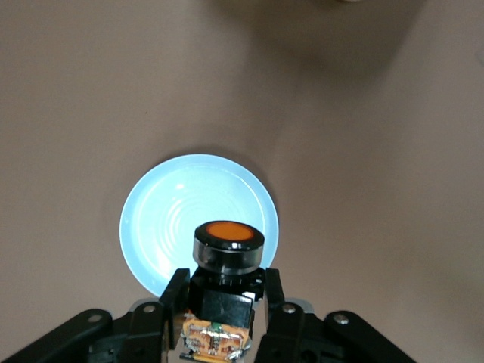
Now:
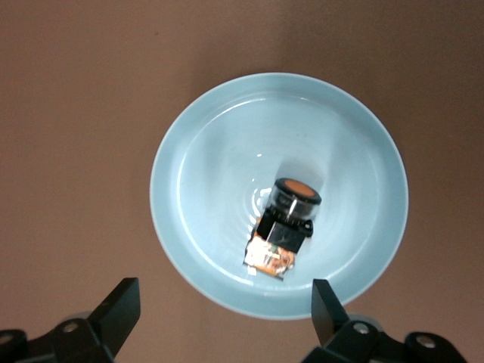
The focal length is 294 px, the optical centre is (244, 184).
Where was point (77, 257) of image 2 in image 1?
[40, 254]
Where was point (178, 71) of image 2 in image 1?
[155, 138]
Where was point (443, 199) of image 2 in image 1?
[298, 240]
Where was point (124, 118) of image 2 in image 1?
[109, 159]
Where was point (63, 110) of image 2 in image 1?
[61, 144]
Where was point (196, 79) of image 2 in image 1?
[166, 145]
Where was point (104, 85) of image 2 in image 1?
[100, 135]
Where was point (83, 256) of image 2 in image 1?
[46, 254]
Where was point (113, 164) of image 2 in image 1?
[92, 188]
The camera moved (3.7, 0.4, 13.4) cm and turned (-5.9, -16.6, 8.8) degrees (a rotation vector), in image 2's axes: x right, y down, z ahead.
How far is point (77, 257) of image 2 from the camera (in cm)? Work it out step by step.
In image 1: (40, 254)
Lens distortion: small
With the camera's turn undone = (40, 254) rotated by (5.9, 16.6, -8.8) degrees = (159, 235)
Shift in x = 159 - 77 = 82 px
Pixels from centre = 159 - 244 = -85 px
Depth = (focal length · move right - pixels from centre · move ahead) / shift = (294 · 3.7 - (-85) · 13.4) / 82 = (1087.8 - (-1139)) / 82 = 2226.8 / 82 = 27.2 cm
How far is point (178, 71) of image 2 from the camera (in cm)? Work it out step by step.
In image 1: (155, 138)
Lens distortion: small
With the camera's turn undone = (155, 138) rotated by (5.9, 16.6, -8.8) degrees = (234, 117)
Shift in x = 234 - 178 = 56 px
Pixels from centre = 234 - 244 = -10 px
Depth = (focal length · move right - pixels from centre · move ahead) / shift = (294 · 3.7 - (-10) · 13.4) / 56 = (1087.8 - (-134)) / 56 = 1221.8 / 56 = 21.8 cm
